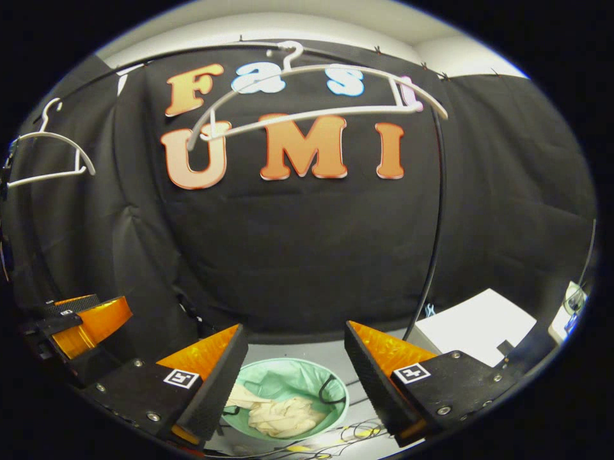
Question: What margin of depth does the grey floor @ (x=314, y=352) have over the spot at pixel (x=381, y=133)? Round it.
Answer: 6 inches

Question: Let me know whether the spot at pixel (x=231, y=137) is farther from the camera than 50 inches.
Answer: No

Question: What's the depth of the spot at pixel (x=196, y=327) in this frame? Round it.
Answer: 39 inches

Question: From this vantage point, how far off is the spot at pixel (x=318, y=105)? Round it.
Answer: 30 inches

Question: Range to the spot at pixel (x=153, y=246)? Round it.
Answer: 31 inches

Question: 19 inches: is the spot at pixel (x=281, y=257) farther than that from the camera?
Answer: Yes

